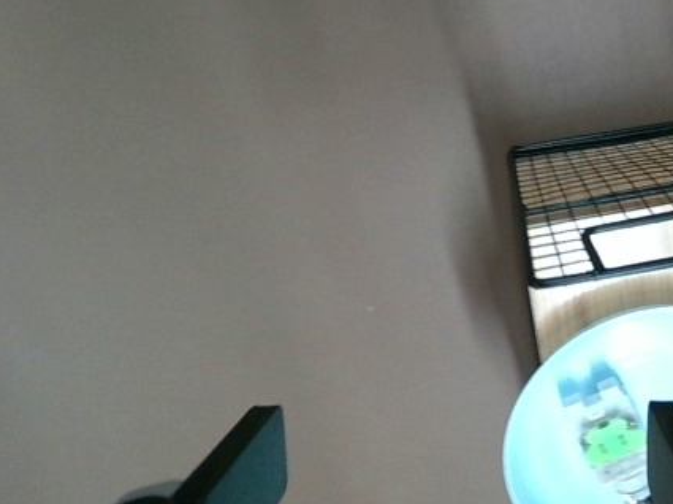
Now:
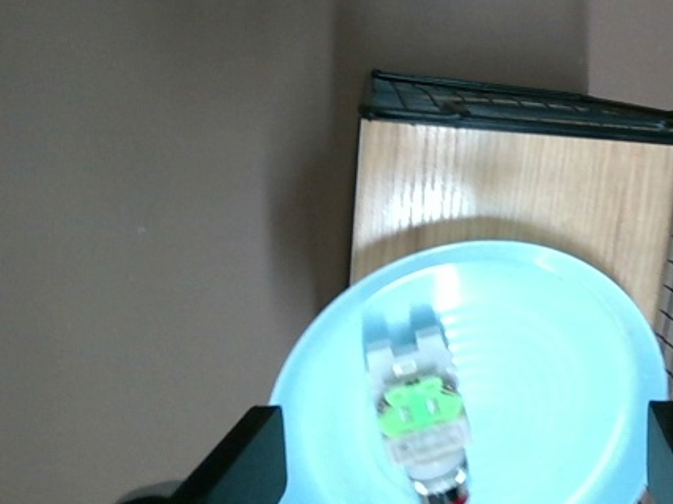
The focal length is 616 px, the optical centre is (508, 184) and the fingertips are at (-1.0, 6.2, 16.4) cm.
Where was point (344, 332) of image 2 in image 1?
[545, 394]
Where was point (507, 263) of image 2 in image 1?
[659, 317]
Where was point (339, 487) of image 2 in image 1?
[567, 500]
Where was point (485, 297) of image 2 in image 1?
[646, 345]
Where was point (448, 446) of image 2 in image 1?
[641, 466]
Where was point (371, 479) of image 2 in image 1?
[588, 492]
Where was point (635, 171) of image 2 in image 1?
out of view
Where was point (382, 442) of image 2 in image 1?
[590, 470]
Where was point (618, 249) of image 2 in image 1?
out of view
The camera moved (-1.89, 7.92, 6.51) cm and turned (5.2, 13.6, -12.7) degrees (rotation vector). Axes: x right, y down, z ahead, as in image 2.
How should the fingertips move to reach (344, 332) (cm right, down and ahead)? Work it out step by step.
Same point in image 1: (545, 394)
Lens distortion: small
With the camera's turn undone = (545, 394) rotated by (-5.2, -13.6, 12.7) degrees = (340, 451)
Shift in y = 451 − 332 = 119 px
Pixels from centre = 451 − 184 = 267 px
Depth = (focal length × move down − pixels from centre × move ahead) / shift = (616 × 7.92 − 267 × 6.51) / 119 = (4878.72 − 1738.17) / 119 = 3140.55 / 119 = 26.4 cm
Right of the camera = (x − centre x) × depth / focal length = (344 − 508) × 26.4 / 616 = -7.0 cm
Down from the camera = (y − centre y) × depth / focal length = (332 − 184) × 26.4 / 616 = 6.3 cm
From the fingertips = (right, down, depth) − fingertips = (-7.0, 6.3, 26.4) − (-1.0, 6.2, 16.4) = (-6.0, 0.1, 10.0) cm
Between the fingers? no
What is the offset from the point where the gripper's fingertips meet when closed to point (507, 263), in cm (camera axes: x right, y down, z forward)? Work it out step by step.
Same point in image 1: (659, 317)
Lens distortion: small
With the camera's turn undone = (659, 317) rotated by (-5.2, -13.6, 12.7) degrees = (474, 387)
Shift in y = 387 − 263 = 124 px
Pixels from centre = 387 − 184 = 203 px
Depth = (focal length × move down − pixels from centre × move ahead) / shift = (616 × 7.92 − 203 × 6.51) / 124 = (4878.72 − 1321.53) / 124 = 3557.19 / 124 = 28.7 cm
Right of the camera = (x − centre x) × depth / focal length = (507 − 508) × 28.7 / 616 = 0.0 cm
Down from the camera = (y − centre y) × depth / focal length = (263 − 184) × 28.7 / 616 = 3.7 cm
From the fingertips = (right, down, depth) − fingertips = (0.0, 3.7, 28.7) − (-1.0, 6.2, 16.4) = (1.0, -2.5, 12.3) cm
Between the fingers? no
